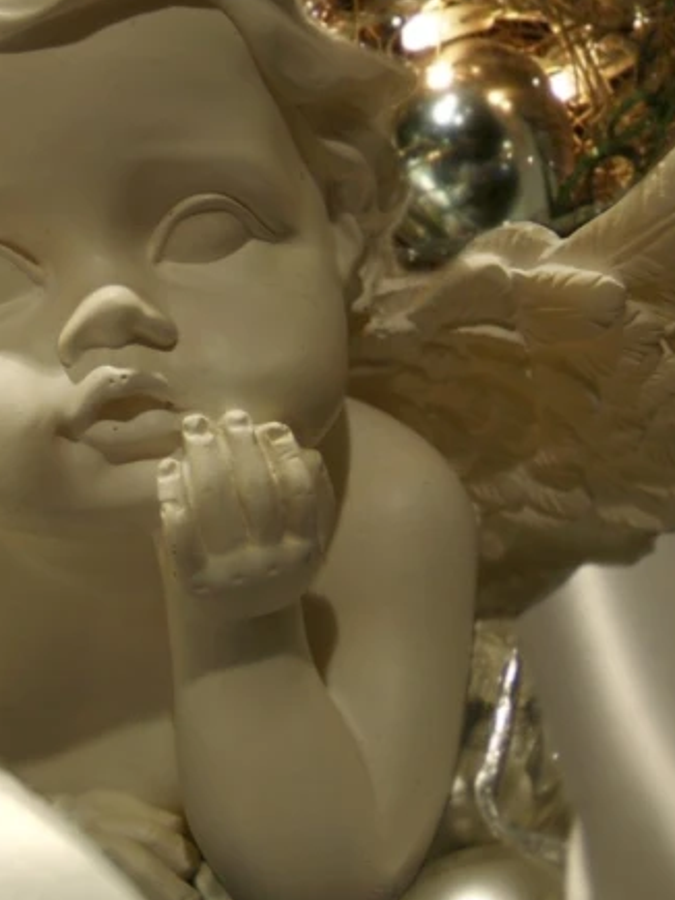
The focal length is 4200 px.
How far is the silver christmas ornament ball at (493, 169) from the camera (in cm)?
94.2
